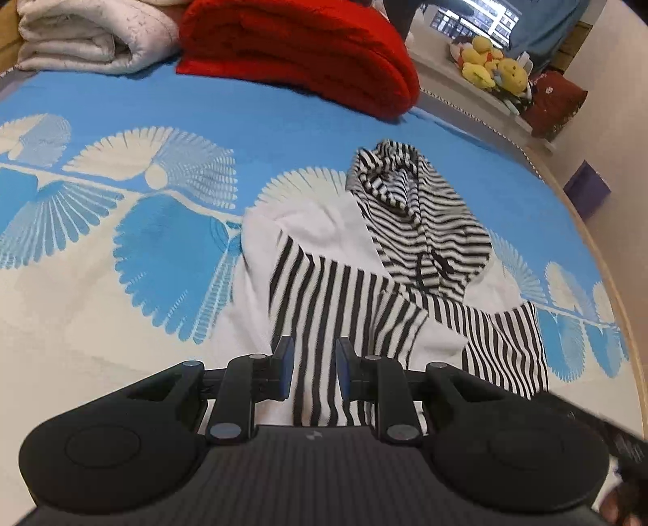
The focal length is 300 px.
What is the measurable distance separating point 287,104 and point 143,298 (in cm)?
49.7

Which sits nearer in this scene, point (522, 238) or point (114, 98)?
point (114, 98)

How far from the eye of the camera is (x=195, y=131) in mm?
418

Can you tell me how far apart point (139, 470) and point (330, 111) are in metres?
0.684

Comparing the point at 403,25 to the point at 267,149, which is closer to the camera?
the point at 267,149

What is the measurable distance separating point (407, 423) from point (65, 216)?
15.21 inches

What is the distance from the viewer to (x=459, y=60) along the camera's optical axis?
3.420 feet

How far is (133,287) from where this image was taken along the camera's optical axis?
0.828ft

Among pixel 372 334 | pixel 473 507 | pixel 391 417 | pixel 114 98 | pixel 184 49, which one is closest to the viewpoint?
pixel 473 507

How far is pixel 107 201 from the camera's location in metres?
0.293

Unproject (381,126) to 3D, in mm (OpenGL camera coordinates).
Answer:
(151, 341, -645)

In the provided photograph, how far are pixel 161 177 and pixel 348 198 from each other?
0.244 meters

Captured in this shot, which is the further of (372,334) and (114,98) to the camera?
(114,98)

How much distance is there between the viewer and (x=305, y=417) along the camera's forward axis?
23.4cm

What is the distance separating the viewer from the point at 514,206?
671 mm

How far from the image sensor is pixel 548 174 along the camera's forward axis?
100.7 cm

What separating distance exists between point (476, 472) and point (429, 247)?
1.265 ft

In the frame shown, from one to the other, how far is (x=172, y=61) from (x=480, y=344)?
33.71 inches

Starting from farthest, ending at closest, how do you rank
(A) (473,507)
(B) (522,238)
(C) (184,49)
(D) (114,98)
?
(B) (522,238) → (C) (184,49) → (D) (114,98) → (A) (473,507)

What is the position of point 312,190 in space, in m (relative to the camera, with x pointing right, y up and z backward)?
(-0.007, 0.115, -0.422)

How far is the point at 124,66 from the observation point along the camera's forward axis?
0.446m

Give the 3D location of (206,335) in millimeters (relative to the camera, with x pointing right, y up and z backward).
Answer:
(-99, -58, -255)

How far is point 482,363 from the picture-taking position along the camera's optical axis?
1.020ft
